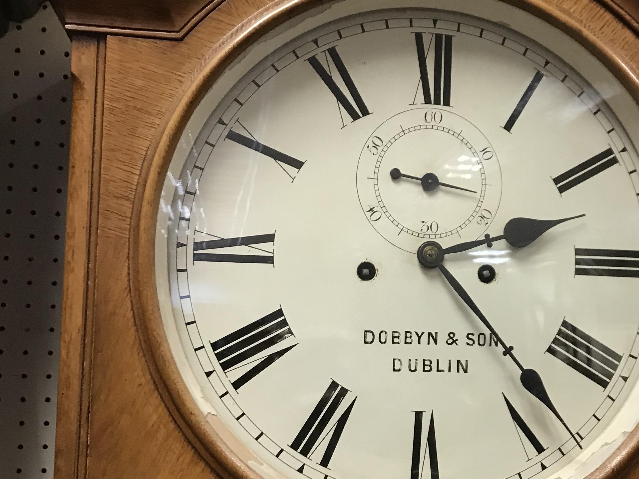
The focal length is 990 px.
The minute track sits 65.4 cm from the camera.
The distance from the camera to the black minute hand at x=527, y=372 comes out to 67.8 cm.
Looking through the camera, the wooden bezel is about 61.1 cm away.
